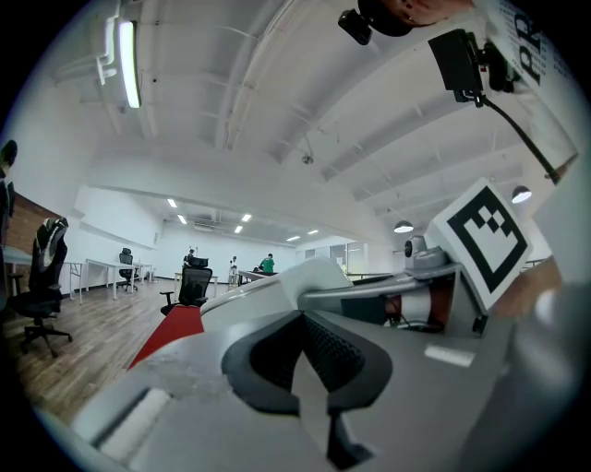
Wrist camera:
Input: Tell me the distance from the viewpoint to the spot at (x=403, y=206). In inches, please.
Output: It's 147.2 in away.
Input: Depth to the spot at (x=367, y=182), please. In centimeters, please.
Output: It's roughly 335.9 cm from the lens.
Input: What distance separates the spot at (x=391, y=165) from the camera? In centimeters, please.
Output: Close to 261.7 cm.
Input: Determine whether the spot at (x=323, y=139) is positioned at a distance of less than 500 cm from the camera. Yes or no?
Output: yes
